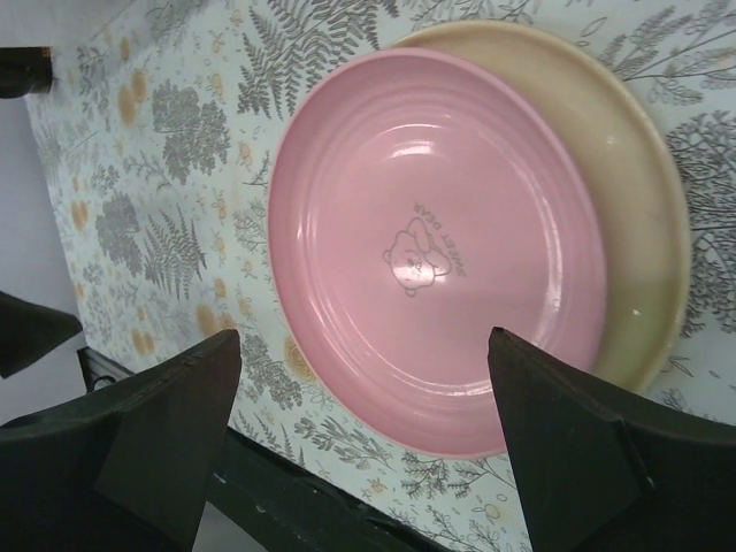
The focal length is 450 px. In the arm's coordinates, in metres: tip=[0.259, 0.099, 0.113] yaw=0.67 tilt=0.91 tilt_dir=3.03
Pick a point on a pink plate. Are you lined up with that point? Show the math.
Pink plate: pixel (432, 223)
Going straight down, the gripper lands at: (495, 281)
Offset right in the picture ≈ -0.038 m
Offset up in the picture ≈ 0.023 m
Picture right, in the arm's axes = (cos(yaw), sin(yaw)) = (cos(0.67), sin(0.67)) = (0.784, 0.621)
Picture up, in the arm's axes = (-sin(yaw), cos(yaw)) = (-0.621, 0.784)
Move = offset right × picture right + offset up × picture up = -0.038 × (0.784, 0.621) + 0.023 × (-0.621, 0.784) = (-0.044, -0.006) m
Target = tip + move = (0.259, 0.099) + (-0.044, -0.006) = (0.215, 0.093) m
Length of the move = √((-0.044)² + (-0.006)²) = 0.044 m
Lined up (within 0.02 m)? 0.044 ≥ 0.02, so no
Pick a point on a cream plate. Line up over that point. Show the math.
Cream plate: pixel (616, 148)
Going straight down, the gripper lands at: (495, 281)
Offset right in the picture ≈ 0.044 m
Offset up in the picture ≈ 0.061 m
Picture right, in the arm's axes = (cos(yaw), sin(yaw)) = (cos(0.67), sin(0.67)) = (0.784, 0.621)
Picture up, in the arm's axes = (-sin(yaw), cos(yaw)) = (-0.621, 0.784)
Move = offset right × picture right + offset up × picture up = 0.044 × (0.784, 0.621) + 0.061 × (-0.621, 0.784) = (-0.003, 0.075) m
Target = tip + move = (0.259, 0.099) + (-0.003, 0.075) = (0.256, 0.174) m
Length of the move = √((-0.003)² + 0.075²) = 0.075 m
Lined up before moving (within 0.02 m)? 0.075 ≥ 0.02, so no
